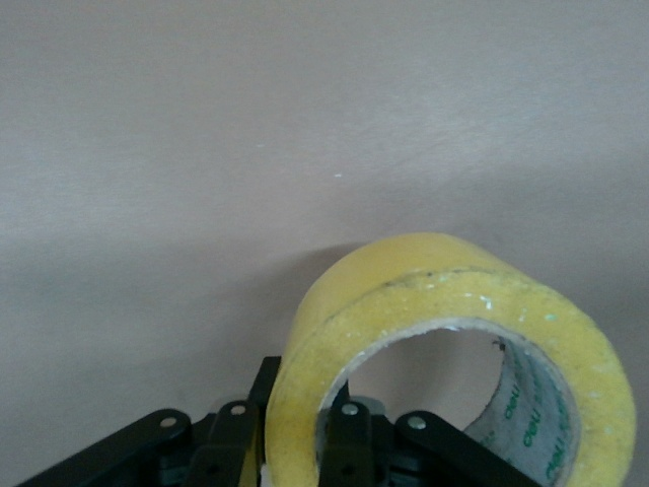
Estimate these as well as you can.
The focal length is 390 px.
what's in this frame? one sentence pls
A black gripper has its fingers around the wall of a yellow roll of tape, against a plain greyish surface.
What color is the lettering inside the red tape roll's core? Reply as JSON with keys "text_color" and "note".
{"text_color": "green", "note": "the tape roll is yellow, not red"}
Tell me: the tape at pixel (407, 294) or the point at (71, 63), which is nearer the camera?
The tape at pixel (407, 294).
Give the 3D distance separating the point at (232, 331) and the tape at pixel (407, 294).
4.6 inches.
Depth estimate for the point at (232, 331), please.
7.7 inches.
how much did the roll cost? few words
Can't tell from the photo.
